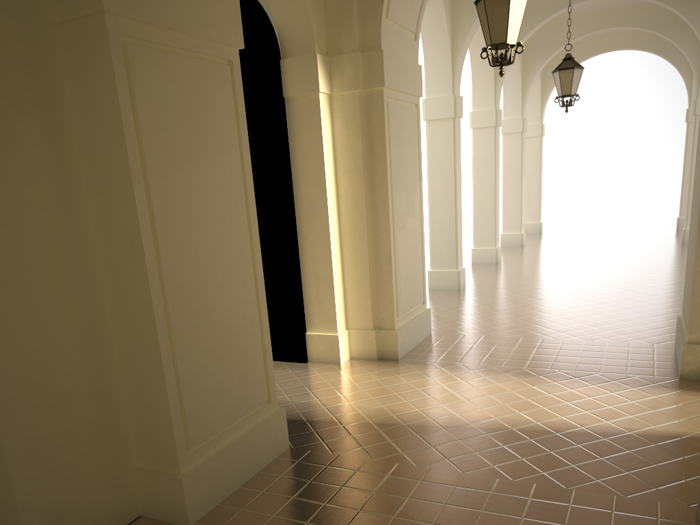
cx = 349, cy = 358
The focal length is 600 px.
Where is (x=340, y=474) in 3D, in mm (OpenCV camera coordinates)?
(-88, 1031, 5287)

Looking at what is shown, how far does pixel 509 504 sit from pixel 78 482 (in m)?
3.20

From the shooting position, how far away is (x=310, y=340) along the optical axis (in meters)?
8.56

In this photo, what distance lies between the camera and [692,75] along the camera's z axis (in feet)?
64.6

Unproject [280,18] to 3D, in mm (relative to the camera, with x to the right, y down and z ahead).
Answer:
(-852, -4172, 7347)

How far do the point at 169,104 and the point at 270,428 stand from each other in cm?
284

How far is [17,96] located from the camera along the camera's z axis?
368 centimetres

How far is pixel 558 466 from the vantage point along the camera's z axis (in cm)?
515

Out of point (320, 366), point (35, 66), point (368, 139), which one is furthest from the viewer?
point (320, 366)

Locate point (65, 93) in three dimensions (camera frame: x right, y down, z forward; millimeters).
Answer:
(-1890, -1757, 3983)

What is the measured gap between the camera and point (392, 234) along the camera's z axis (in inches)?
320

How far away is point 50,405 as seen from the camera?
4.02m

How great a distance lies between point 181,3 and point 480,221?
13.1 meters

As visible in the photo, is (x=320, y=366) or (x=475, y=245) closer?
(x=320, y=366)

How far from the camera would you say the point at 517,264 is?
1607 centimetres

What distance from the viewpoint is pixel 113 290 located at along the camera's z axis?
432 centimetres

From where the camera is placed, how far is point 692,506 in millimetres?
4420

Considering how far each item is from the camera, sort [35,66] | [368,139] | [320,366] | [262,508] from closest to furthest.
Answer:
[35,66] < [262,508] < [368,139] < [320,366]

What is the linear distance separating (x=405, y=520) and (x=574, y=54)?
21585 millimetres

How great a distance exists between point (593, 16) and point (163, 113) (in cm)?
1740

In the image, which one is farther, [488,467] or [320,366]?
[320,366]

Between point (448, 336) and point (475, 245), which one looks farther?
point (475, 245)

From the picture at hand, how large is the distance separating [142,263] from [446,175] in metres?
9.74
